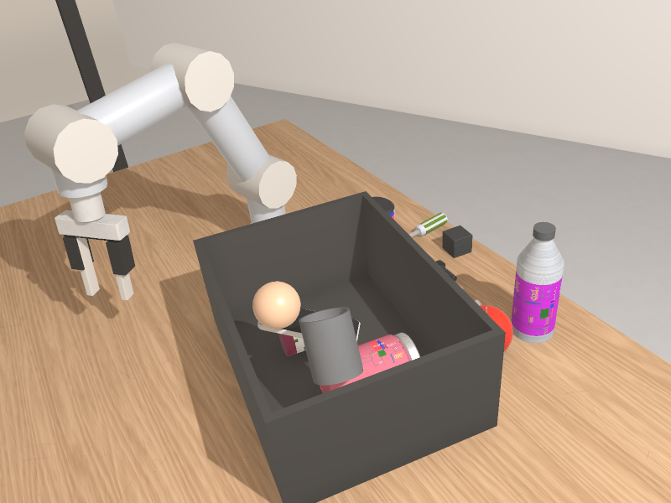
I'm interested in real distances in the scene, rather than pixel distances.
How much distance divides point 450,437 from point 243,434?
28.4cm

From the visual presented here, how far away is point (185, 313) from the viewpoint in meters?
1.073

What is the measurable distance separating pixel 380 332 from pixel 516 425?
26.1 centimetres

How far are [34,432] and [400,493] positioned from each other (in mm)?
537

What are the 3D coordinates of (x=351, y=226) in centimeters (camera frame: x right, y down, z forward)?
(2.7, -4.3, 104.1)

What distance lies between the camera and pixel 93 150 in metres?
0.841

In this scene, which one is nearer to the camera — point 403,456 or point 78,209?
point 403,456

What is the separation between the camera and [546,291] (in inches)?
34.40

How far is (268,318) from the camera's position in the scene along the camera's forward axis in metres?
0.814

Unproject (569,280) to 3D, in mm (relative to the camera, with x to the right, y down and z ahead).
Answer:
(944, 117, 2434)

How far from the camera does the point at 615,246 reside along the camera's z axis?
8.513 feet

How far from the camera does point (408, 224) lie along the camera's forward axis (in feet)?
4.084

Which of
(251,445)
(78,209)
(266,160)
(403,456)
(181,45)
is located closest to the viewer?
(403,456)

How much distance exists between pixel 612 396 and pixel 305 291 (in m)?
0.516

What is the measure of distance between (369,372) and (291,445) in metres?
0.178

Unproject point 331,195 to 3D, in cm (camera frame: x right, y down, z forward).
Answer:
(-0.9, -12.7, 137.3)

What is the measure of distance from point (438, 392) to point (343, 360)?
12.1 centimetres

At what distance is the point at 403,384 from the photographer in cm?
69.2

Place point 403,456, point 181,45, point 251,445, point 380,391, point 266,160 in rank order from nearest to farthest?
point 380,391 < point 403,456 < point 251,445 < point 181,45 < point 266,160

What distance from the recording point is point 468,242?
3.697 ft

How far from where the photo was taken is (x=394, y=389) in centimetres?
69.1

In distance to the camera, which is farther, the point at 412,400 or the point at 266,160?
the point at 266,160
